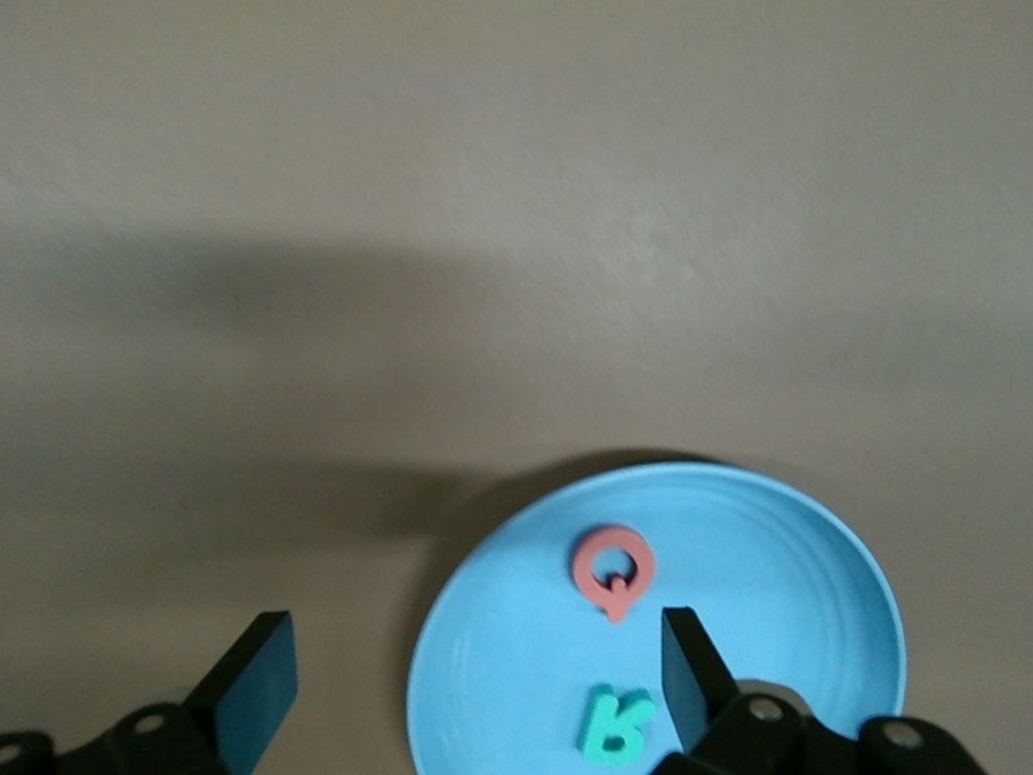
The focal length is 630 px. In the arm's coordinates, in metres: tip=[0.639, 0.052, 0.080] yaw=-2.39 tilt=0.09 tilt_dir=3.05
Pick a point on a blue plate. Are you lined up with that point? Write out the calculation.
Blue plate: pixel (786, 590)
Where the gripper would land: (477, 503)
Error right in the image: about 0.127 m
Error up in the image: about -0.042 m
Image right, in the arm's axes = (cos(yaw), sin(yaw)) = (cos(-2.39), sin(-2.39)) = (-0.731, -0.683)
Image up, in the arm's axes = (-sin(yaw), cos(yaw)) = (0.683, -0.731)
Move = error right * image right + error up * image up = 0.127 * (-0.731, -0.683) + (-0.042) * (0.683, -0.731) = (-0.122, -0.056) m
Goal = tip + move = (0.639, 0.052) + (-0.122, -0.056) = (0.517, -0.004) m
Distance to move = sqrt((-0.122)^2 + (-0.056)^2) = 0.134 m
Lined up (within 0.02 m)? 0.134 >= 0.02, so no
